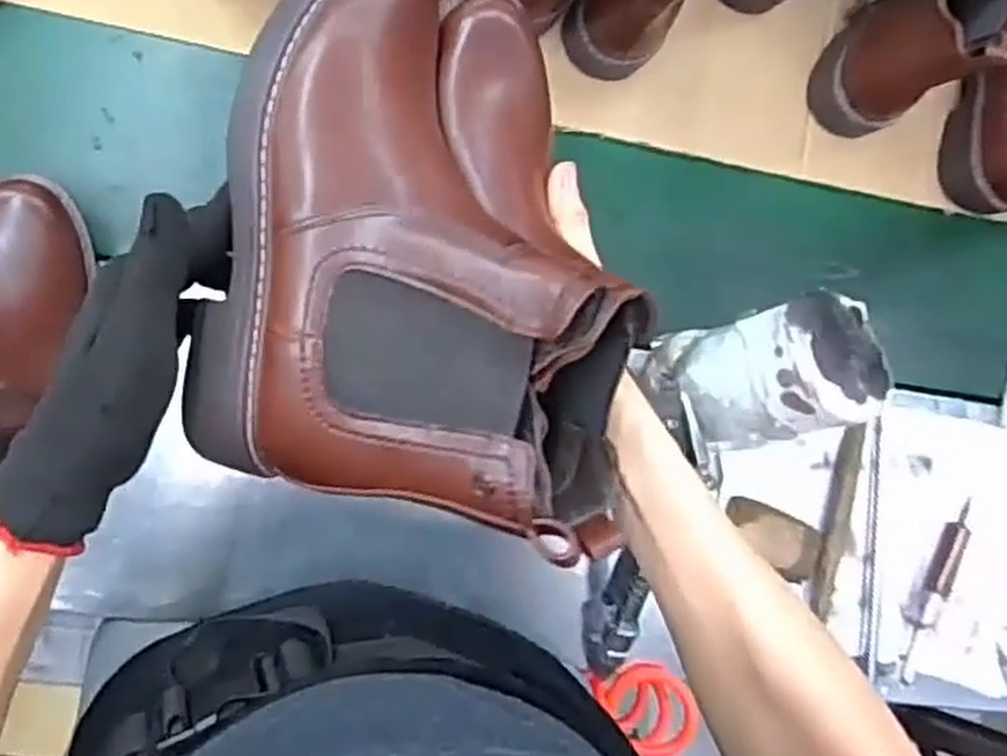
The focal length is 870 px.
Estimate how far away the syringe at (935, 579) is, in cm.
63.9
